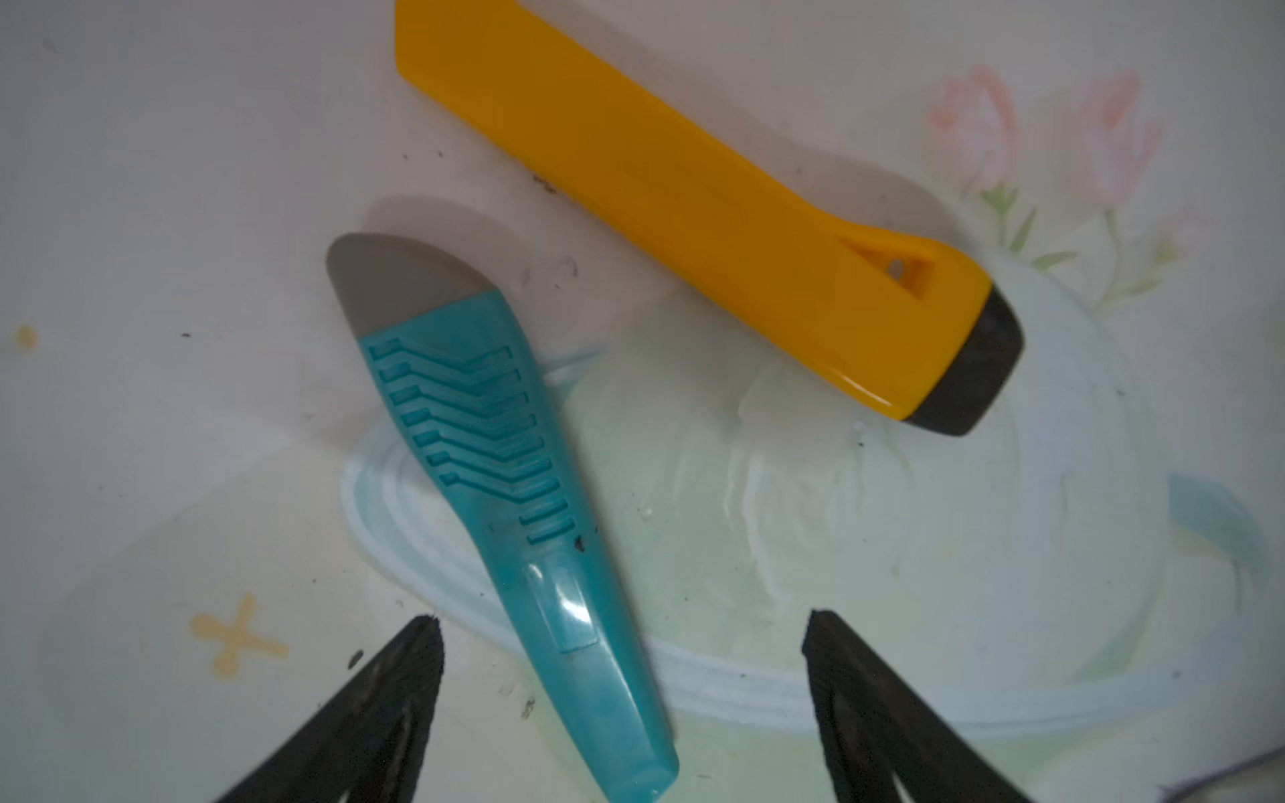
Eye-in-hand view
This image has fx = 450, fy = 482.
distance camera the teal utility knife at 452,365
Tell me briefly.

Close to 9.7 cm.

